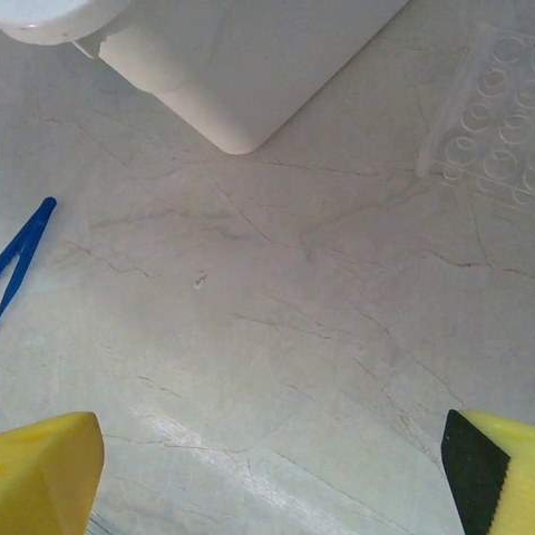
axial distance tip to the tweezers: 22.6 cm
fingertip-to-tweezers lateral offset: left: 18.0 cm
